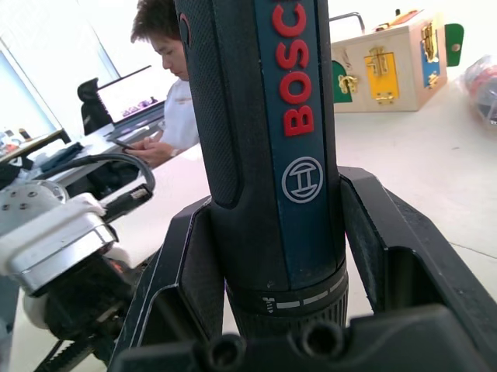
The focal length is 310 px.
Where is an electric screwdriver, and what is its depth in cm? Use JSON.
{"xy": [266, 125], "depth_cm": 6.5}
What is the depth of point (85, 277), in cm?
16.1
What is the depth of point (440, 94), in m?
0.494
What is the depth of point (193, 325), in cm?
6.4
